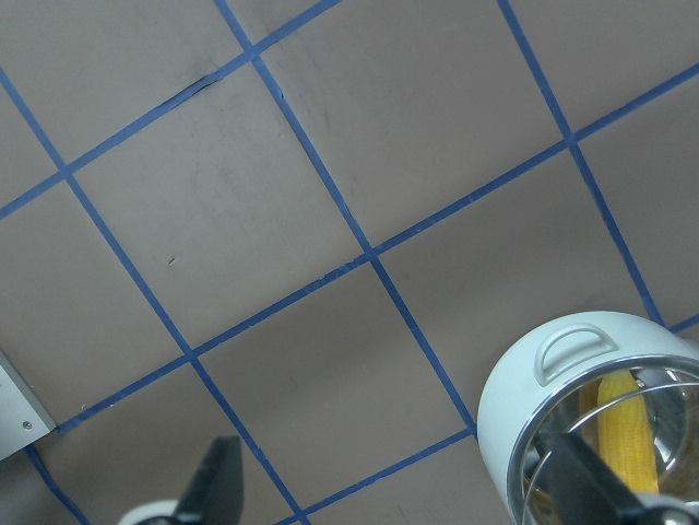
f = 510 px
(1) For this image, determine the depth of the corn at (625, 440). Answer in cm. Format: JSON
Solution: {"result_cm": 49.6}
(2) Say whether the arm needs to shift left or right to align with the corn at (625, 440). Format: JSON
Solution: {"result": "right"}
